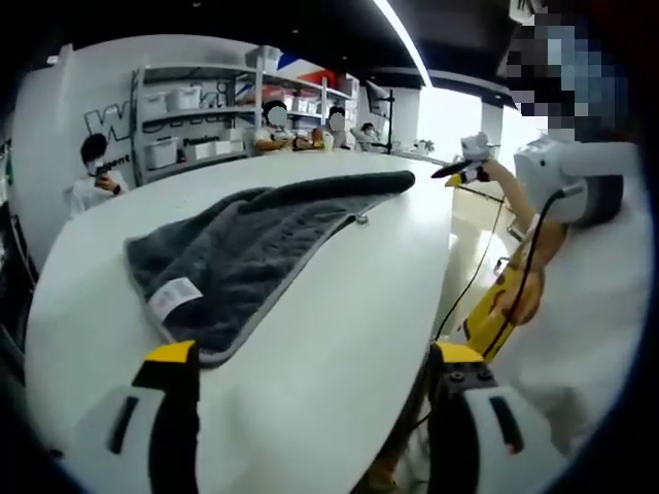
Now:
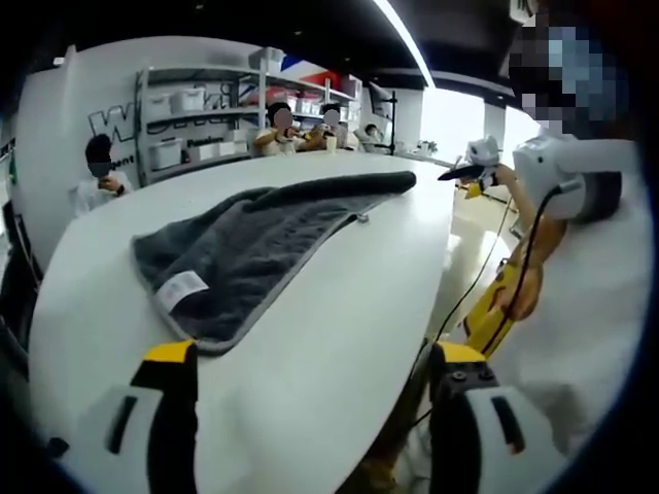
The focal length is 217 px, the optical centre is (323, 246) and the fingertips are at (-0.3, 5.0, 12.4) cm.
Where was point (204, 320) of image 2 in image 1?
[199, 330]
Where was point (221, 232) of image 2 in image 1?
[216, 235]
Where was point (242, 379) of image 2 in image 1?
[241, 384]
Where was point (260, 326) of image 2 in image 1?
[257, 333]
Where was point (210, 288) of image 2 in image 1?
[204, 296]
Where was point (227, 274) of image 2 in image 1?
[221, 280]
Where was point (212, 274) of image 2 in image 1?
[206, 280]
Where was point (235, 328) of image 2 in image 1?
[231, 339]
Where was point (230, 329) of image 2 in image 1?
[225, 340]
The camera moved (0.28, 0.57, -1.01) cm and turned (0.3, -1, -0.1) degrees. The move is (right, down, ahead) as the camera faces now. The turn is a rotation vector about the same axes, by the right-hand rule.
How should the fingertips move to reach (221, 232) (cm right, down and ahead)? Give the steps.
Match in image 1: (216, 235)
Lens distortion: small
With the camera's turn undone = (216, 235) rotated by (-0.3, 1, 0.1) degrees = (221, 236)
Parallax in y = 236 - 232 = 4 px, too small to triangulate
Estimated depth ≈ 31.1 cm
Right of the camera ≈ -15.8 cm
Down from the camera ≈ -2.2 cm
From the fingertips = (right, down, depth) - fingertips = (-15.8, -2.2, 31.1) - (-0.3, 5.0, 12.4) = (-15.5, -7.2, 18.7) cm
Would closing now pinch that exact spot? no
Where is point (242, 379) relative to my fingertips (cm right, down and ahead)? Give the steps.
Match in image 1: (241, 384)
Lens distortion: too large to triangulate
Estimated depth ≈ 13.6 cm
Right of the camera ≈ -6.2 cm
Down from the camera ≈ 10.2 cm
From the fingertips = (right, down, depth) - fingertips = (-6.2, 10.2, 13.6) - (-0.3, 5.0, 12.4) = (-5.9, 5.2, 1.2) cm
Would closing now pinch that exact spot? no
